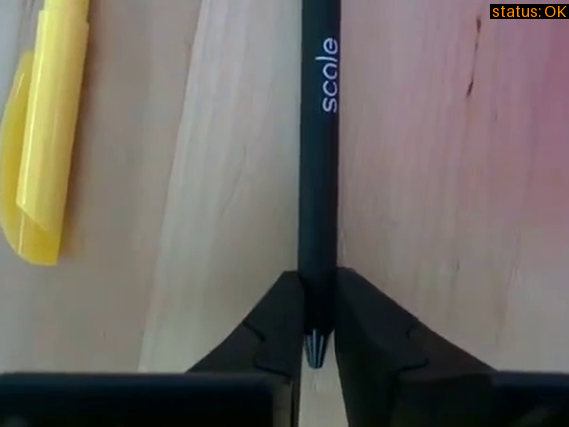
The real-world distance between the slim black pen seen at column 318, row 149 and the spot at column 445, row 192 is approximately 3.3 cm.
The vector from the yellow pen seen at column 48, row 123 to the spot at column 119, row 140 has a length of 1.6 cm.
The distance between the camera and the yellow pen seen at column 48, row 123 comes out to 9.8 cm.
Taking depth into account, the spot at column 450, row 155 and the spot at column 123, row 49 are 8.4 cm apart.
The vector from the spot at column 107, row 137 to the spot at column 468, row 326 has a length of 10.1 cm.
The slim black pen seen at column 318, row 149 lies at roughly 9.7 cm from the camera.
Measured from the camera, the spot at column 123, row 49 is 10.3 cm away.
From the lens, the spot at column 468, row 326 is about 10.4 cm away.
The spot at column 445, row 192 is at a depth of 10.2 cm.
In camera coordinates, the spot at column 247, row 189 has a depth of 10.4 cm.
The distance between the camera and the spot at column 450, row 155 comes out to 10.2 cm.
